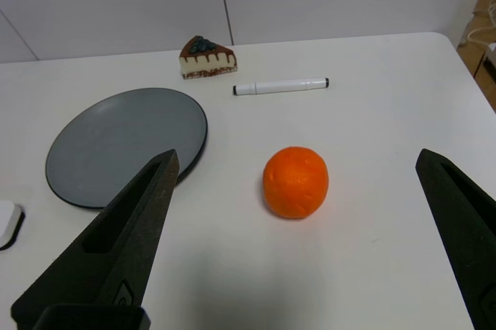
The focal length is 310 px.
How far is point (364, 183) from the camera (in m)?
0.39
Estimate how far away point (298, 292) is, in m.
0.32
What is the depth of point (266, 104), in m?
0.49
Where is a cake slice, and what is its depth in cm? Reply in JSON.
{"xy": [207, 58], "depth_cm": 51.9}
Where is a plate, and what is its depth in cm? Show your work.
Location: (126, 143)
Endpoints: (45, 175), (205, 115)
Span in the image = sqrt((205 - 45)**2 + (175 - 115)**2) = 171 px
True span ~ 22.5 cm
Distance = focal length * true span / span in the image = 310 * 22.5 / 171 = 40.8 cm
